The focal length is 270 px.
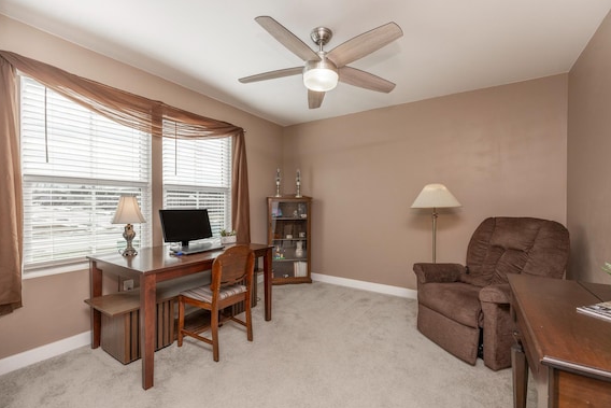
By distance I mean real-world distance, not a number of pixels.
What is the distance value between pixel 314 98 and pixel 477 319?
6.98 feet

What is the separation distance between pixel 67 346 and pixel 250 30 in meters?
2.84

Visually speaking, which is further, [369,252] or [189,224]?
[369,252]

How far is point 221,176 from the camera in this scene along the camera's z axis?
3603mm

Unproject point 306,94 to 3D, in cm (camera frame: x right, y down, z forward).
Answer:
(2, -130, 329)

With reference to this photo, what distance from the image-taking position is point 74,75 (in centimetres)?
225

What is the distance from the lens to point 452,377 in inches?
70.5

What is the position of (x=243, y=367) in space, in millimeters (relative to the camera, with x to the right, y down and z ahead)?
(-443, 1191, 1972)

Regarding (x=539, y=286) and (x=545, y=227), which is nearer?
(x=539, y=286)

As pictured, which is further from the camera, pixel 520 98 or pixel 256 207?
pixel 256 207

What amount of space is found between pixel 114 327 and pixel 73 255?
2.34ft

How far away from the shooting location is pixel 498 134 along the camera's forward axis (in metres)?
2.89

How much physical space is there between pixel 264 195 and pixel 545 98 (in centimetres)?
354

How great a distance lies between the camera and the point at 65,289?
225 centimetres

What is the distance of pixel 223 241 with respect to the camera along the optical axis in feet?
9.66

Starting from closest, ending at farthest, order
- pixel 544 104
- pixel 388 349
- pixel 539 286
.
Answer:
pixel 539 286 < pixel 388 349 < pixel 544 104

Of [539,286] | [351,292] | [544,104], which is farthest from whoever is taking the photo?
[351,292]

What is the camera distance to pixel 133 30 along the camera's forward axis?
85.4 inches

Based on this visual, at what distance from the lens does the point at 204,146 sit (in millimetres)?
3411

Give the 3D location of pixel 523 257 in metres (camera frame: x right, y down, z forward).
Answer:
(1.90, 0.47, 2.26)

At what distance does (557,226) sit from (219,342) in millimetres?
2995

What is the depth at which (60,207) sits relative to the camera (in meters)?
2.27

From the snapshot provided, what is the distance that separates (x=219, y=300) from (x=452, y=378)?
5.82 ft
